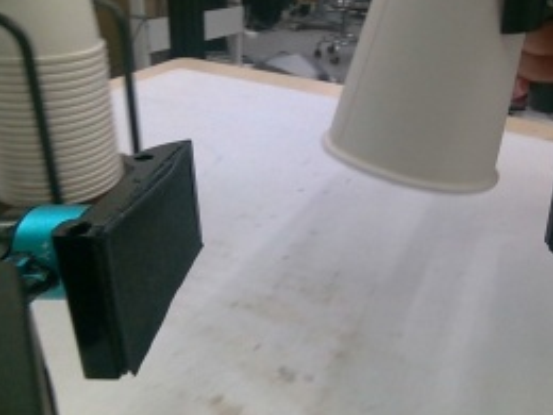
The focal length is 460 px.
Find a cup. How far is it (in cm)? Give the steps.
Location: (415, 133)
Endpoints: (363, 36), (515, 65)
Apparent span = sqrt((515 - 363)^2 + (65 - 36)^2) = 155 px
Real span: about 5.7 cm
Distance = focal length * real span / apparent span = 460 * 5.7 / 155 = 16.9 cm
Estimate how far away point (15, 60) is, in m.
0.244
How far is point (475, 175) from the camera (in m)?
0.169
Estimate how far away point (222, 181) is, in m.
0.357
